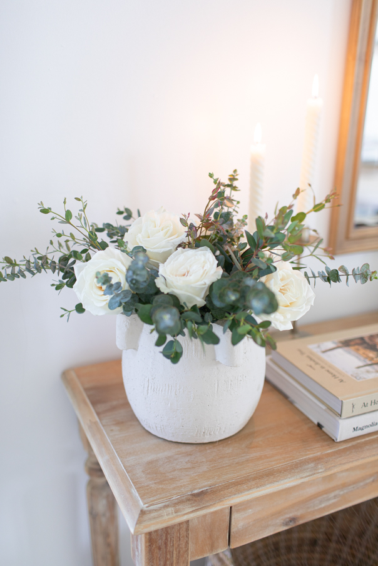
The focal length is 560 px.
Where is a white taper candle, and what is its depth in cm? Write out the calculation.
Pixel: (309, 148)
Edge pixels: (304, 211), (316, 75)
Size in the image = sqrt((316 - 304)^2 + (211 - 75)^2) = 137 px
Real size ≈ 22.0 cm
Distance = focal length * real size / size in the image = 560 * 22.0 / 137 = 89.9 cm
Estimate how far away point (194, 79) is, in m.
0.905
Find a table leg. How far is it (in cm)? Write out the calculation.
Pixel: (101, 511)
Edge pixels: (80, 426), (110, 565)
Size in the image = sqrt((110 - 80)^2 + (565 - 426)^2) = 142 px
Real size ≈ 24.6 cm
Distance = focal length * real size / size in the image = 560 * 24.6 / 142 = 97.0 cm
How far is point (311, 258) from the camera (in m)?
1.081
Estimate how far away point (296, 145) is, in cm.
101.5
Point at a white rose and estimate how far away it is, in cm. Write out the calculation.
Pixel: (288, 295)
Edge pixels: (288, 262), (288, 329)
Size in the image = 329 - 262 = 67 px
Real size ≈ 8.1 cm
Distance = focal length * real size / size in the image = 560 * 8.1 / 67 = 67.7 cm
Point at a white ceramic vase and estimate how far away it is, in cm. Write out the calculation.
Pixel: (190, 383)
Edge pixels: (122, 365), (258, 402)
Size in the image = sqrt((258 - 122)^2 + (402 - 365)^2) = 141 px
Real size ≈ 18.2 cm
Distance = focal length * real size / size in the image = 560 * 18.2 / 141 = 72.3 cm
